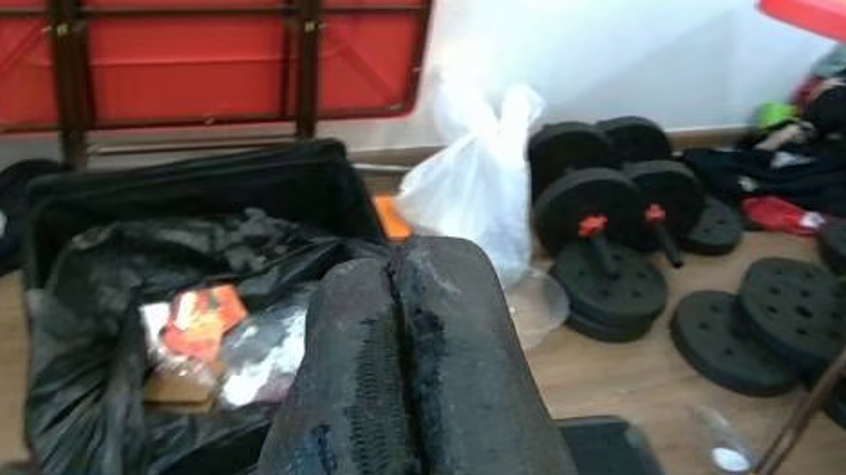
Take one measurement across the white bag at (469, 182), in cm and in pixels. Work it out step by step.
Actual size ≈ 22.1 cm
Opposite edges: (406, 176), (528, 188)
Apparent size = √((528 − 406)² + (188 − 176)²) = 123 px
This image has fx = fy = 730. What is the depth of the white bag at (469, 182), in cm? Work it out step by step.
Distance from the camera = focal length × actual size ÷ apparent size = 730 × 22.1 ÷ 123 = 131.2 cm
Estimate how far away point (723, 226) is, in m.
1.481
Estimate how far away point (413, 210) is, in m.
1.347
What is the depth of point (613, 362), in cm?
120.2
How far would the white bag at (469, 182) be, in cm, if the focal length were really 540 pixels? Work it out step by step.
Distance from the camera = focal length × actual size ÷ apparent size = 540 × 22.1 ÷ 123 = 97.0 cm
